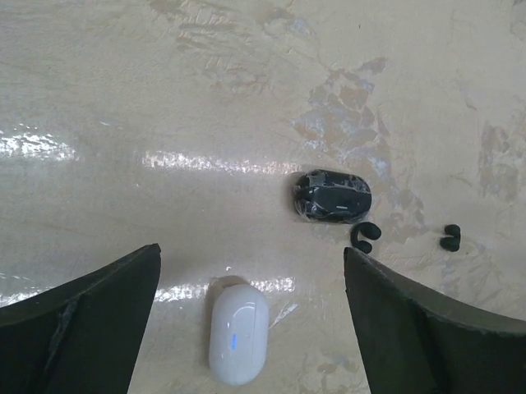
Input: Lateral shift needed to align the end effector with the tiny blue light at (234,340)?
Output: Left by 14 millimetres
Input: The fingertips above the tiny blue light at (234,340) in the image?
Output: Yes
